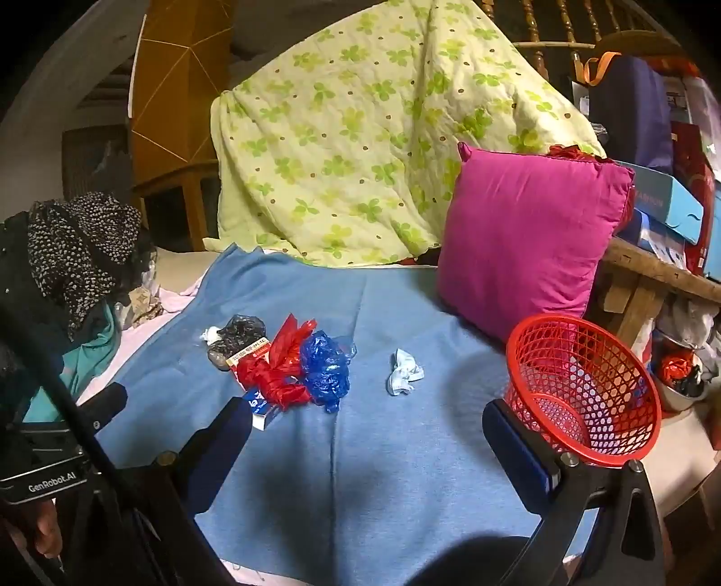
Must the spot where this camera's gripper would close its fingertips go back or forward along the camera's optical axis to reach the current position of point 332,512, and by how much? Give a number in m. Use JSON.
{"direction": "forward", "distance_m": 0.126}

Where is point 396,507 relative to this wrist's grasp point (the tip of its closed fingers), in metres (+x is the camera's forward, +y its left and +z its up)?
(0.130, -0.034, -0.178)

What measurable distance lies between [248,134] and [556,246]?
1189mm

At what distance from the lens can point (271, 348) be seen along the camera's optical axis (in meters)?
0.39

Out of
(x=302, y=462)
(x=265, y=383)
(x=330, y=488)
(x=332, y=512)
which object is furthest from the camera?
(x=265, y=383)

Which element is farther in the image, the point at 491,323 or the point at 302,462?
the point at 491,323

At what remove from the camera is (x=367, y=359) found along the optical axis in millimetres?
468

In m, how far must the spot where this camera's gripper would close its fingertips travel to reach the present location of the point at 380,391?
0.29

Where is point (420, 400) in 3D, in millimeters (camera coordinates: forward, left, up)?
(396, -83, -123)

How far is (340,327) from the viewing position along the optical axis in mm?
560

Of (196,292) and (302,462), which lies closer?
(302,462)

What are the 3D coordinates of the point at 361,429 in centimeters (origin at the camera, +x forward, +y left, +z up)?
(35.0, 0.5, -14.9)

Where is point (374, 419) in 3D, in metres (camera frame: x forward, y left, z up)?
(0.364, -0.013, -0.140)

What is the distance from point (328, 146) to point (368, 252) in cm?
47.9

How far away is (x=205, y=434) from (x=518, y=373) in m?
0.27

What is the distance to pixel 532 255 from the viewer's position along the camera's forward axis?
361 mm

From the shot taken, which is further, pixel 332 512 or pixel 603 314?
pixel 603 314

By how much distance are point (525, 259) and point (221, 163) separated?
1.22 metres

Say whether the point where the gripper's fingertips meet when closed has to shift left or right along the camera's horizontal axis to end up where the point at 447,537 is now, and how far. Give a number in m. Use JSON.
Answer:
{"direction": "right", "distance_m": 0.089}

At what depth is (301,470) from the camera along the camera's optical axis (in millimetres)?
298

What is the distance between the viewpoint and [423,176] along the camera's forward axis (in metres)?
0.87

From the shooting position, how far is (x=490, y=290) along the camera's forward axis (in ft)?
1.47

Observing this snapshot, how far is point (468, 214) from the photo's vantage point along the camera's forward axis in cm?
47.4

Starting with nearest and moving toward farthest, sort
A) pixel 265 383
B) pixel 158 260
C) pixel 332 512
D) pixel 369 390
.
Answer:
pixel 332 512 < pixel 265 383 < pixel 369 390 < pixel 158 260

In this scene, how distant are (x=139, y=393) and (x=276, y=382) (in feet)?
1.09

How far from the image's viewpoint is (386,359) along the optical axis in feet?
1.55

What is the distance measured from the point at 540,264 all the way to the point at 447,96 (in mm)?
656
